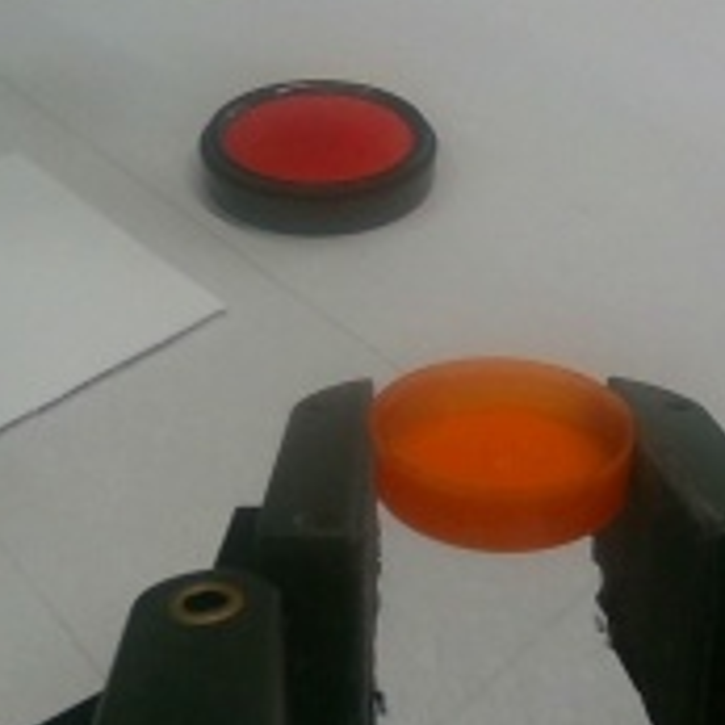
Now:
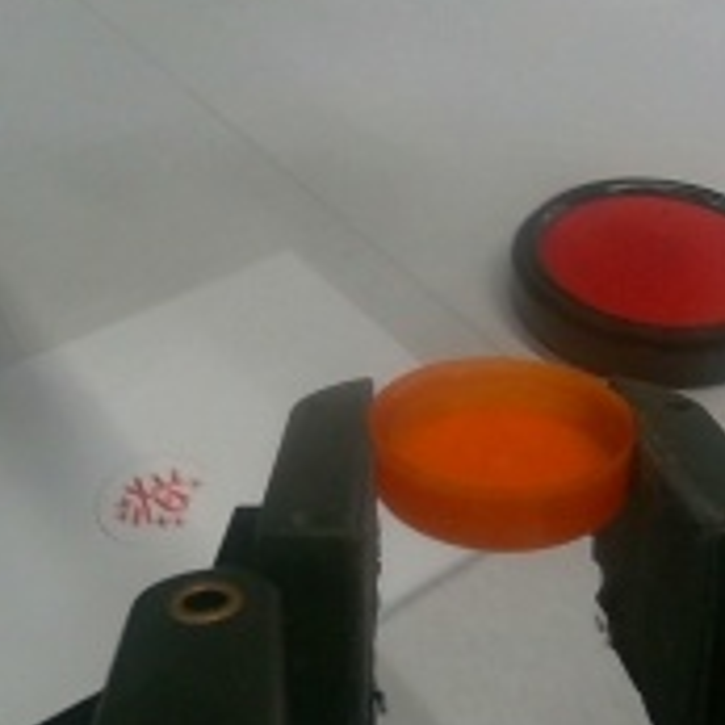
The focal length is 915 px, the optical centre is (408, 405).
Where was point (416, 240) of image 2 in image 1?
[132, 139]
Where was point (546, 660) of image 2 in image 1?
[196, 418]
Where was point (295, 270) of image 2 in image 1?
[21, 165]
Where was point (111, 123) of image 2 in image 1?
out of view
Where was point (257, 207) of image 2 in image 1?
out of view
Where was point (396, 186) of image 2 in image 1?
[119, 98]
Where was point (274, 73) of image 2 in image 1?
[18, 11]
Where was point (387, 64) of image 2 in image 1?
[124, 3]
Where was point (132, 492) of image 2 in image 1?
out of view
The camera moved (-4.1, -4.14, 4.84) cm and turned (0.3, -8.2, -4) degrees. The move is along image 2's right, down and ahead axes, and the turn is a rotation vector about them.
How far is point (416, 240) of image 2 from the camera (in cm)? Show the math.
In image 1: (132, 139)
Lens distortion: small
Without the rotation = (132, 139) rotated by (-0.3, 8.2, 4) degrees = (288, 139)
Parallax in x = 288 - 416 = -128 px
Pixels from centre = 288 - 408 = -120 px
Depth = (focal length · move right - pixels from centre · move ahead) / parallax = (915 · (-4.1) - (-120) · 4.84) / (-128) = (-3751.5 - (-580.8)) / (-128) = -3170.7 / (-128) = 24.8 cm
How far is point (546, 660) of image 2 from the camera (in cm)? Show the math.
In image 1: (196, 418)
Lens distortion: small
Without the rotation = (196, 418) rotated by (-0.3, 8.2, 4) degrees = (330, 412)
Parallax in y = 412 - 660 = -248 px
Pixels from centre = 412 - 405 = 7 px
Depth = (focal length · move down - pixels from centre · move ahead) / parallax = (915 · (-4.14) - 7 · 4.84) / (-248) = (-3788.1 - 33.88) / (-248) = -3821.98 / (-248) = 15.4 cm
